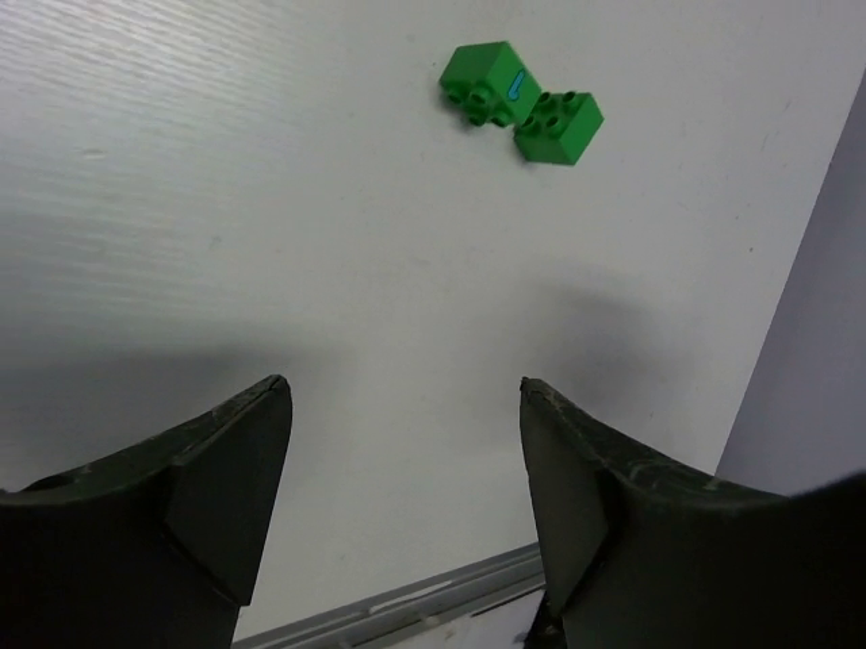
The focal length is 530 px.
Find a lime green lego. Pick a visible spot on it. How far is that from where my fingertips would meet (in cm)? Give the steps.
Where the fingertips would meet: pixel (403, 389), depth ≈ 14.9 cm
Lime green lego: pixel (485, 80), depth ≈ 22.5 cm
Ahead = object depth - fingertip depth = 22.5 - 14.9 = 7.6 cm
Right of the fingertips ≈ 3.2 cm
Down from the fingertips ≈ -12.3 cm
Straight-line distance = sqrt(ahead^2 + right^2 + down^2) = sqrt(7.6^2 + 3.2^2 + (-12.3)^2) = 14.8 cm
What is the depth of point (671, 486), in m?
0.074
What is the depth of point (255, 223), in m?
0.213
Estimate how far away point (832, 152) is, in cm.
58.3
